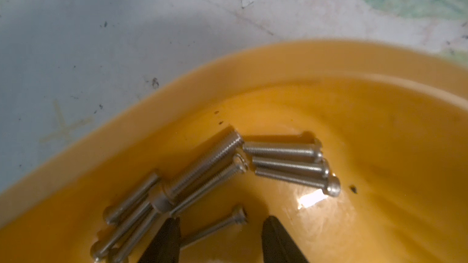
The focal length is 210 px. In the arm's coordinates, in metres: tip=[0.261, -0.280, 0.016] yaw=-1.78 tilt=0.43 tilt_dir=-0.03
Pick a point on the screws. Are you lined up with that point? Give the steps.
Screws: pixel (207, 162)
Where the gripper would land: (220, 219)
Gap right in the image ≈ -0.005 m
Gap up in the image ≈ 0.027 m
Image right, in the arm's axes = (cos(yaw), sin(yaw)) = (cos(-1.78), sin(-1.78)) = (-0.208, -0.978)
Image up, in the arm's axes = (-sin(yaw), cos(yaw)) = (0.978, -0.208)
Move = gap right × image right + gap up × image up = -0.005 × (-0.208, -0.978) + 0.027 × (0.978, -0.208) = (0.027, -0.001) m
Goal = tip + move = (0.261, -0.280) + (0.027, -0.001) = (0.288, -0.281) m
Distance to move = √(0.027² + (-0.001)²) = 0.027 m
Lined up (within 0.02 m)? 0.027 ≥ 0.02, so no
